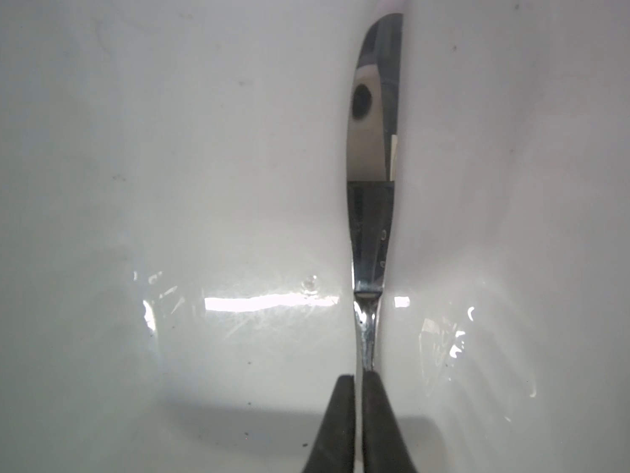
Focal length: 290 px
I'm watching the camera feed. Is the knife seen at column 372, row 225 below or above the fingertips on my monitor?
Above
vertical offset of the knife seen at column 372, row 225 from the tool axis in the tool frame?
0.043 m up
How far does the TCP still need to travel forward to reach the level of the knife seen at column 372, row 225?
0.026 m
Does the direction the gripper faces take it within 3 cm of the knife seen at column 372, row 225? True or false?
False
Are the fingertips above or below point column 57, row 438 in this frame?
Above
